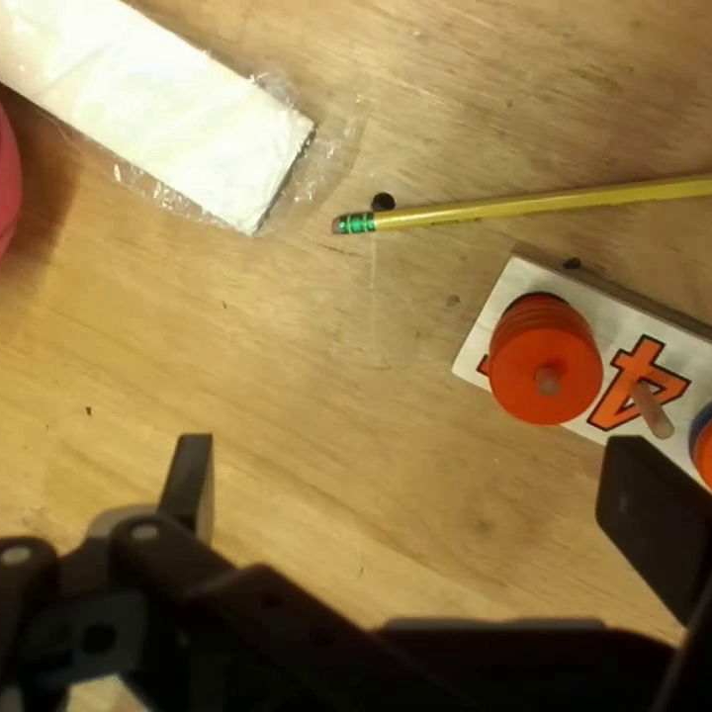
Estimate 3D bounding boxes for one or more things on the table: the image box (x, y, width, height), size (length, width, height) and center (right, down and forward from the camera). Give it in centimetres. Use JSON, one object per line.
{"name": "wooden number stacking toy", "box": [490, 294, 113, 130], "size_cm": [3.9, 3.4, 6.3], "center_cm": [6.7, -0.2, 27.6]}

